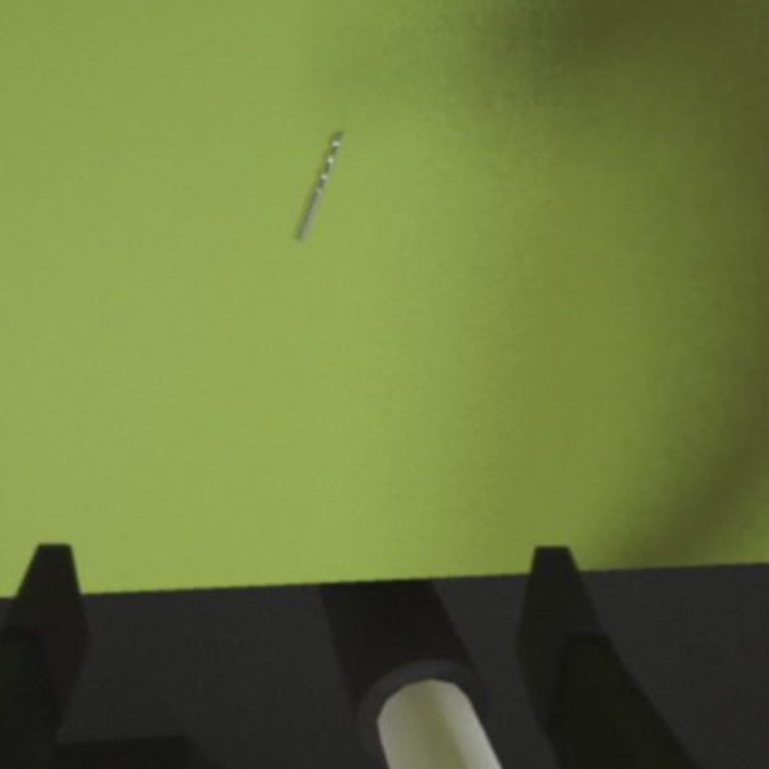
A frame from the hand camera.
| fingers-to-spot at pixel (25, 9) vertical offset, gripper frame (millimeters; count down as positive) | -79 |
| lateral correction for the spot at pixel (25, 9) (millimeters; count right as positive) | -126 |
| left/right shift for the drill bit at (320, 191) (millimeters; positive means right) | 8 |
